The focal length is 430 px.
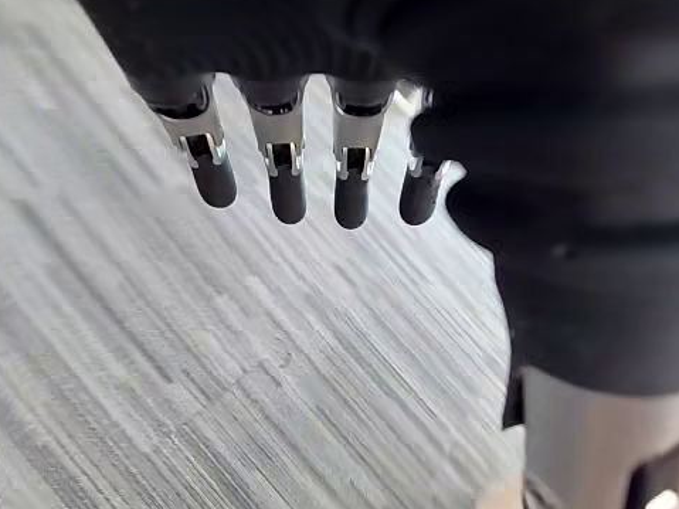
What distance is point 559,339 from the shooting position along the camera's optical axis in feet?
0.169

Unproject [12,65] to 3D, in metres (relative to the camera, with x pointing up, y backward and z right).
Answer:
(0.404, -0.972, -0.708)

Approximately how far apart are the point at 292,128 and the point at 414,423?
3.256ft

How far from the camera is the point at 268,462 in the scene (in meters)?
0.742

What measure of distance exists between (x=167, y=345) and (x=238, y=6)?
0.795 m

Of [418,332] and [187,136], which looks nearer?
[187,136]

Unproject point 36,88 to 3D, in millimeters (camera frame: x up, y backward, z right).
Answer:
(356, -970, -657)

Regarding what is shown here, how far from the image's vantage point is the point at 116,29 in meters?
0.078

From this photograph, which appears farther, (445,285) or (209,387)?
(445,285)

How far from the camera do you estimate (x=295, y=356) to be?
93.0cm

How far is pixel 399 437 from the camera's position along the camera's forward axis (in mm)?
960

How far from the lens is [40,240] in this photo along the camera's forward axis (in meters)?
0.759

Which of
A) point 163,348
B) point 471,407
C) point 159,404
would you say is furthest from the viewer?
point 471,407

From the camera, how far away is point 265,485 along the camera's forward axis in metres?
0.715

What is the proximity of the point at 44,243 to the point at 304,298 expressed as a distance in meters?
0.541

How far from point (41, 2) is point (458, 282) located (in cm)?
147.9

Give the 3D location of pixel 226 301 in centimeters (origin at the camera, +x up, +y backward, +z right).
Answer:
(-10.1, -91.5, -24.2)

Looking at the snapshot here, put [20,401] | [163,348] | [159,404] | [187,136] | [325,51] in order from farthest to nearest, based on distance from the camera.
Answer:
[163,348] → [159,404] → [20,401] → [187,136] → [325,51]

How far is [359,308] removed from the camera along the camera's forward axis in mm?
1163

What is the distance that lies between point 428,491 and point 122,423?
0.652 meters

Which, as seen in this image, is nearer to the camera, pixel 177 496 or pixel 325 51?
pixel 325 51

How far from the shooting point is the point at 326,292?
112.6 cm

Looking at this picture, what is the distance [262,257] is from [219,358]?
317mm
